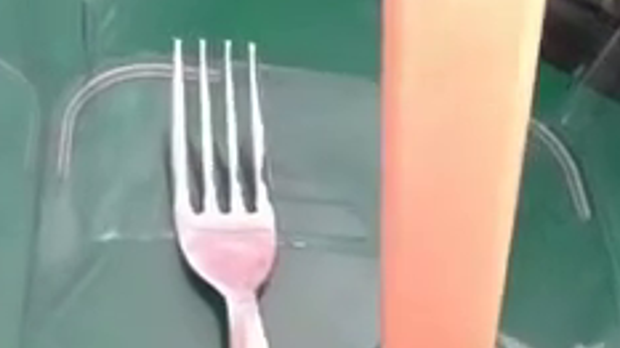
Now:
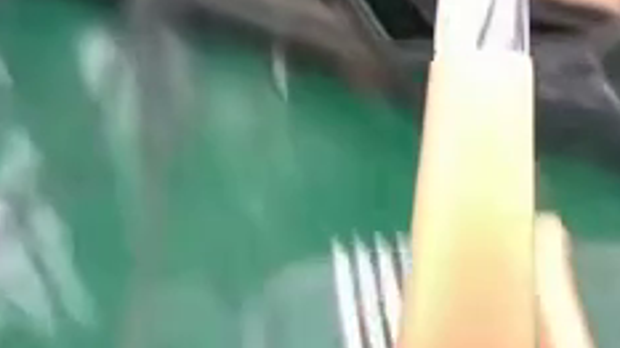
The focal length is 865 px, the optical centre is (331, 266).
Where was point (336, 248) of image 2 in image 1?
[178, 53]
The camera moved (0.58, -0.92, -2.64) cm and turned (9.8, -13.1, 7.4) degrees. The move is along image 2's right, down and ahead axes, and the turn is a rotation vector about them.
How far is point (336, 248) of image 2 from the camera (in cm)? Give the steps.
Match in image 1: (178, 53)
Lens distortion: small
Without the rotation = (178, 53) rotated by (-9.8, 13.1, -7.4) degrees = (363, 215)
Shift in y = 215 - 248 = -33 px
Pixels from centre = 215 - 266 = -51 px
Depth = (focal length * move down - pixels from centre * move ahead) / shift = (865 * (-0.92) - (-51) * (-2.64)) / (-33) = (-795.8 - 134.64) / (-33) = -930.44 / (-33) = 28.2 cm
